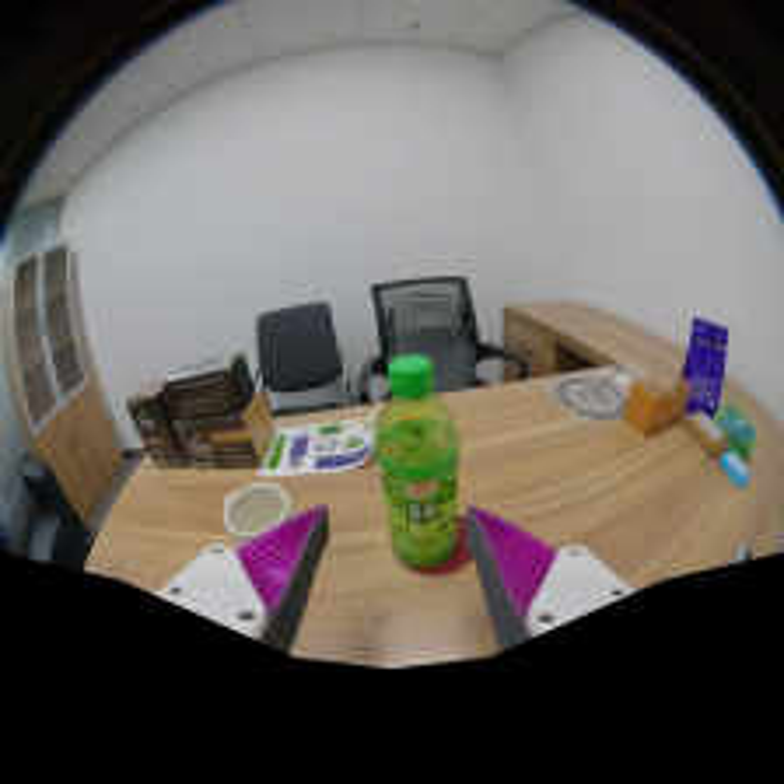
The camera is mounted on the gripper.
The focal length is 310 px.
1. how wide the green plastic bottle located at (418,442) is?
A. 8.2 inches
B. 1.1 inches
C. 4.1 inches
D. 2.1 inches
D
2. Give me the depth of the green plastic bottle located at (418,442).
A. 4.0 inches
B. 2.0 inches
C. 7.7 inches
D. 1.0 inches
C
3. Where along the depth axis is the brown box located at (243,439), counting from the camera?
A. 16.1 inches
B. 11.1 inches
A
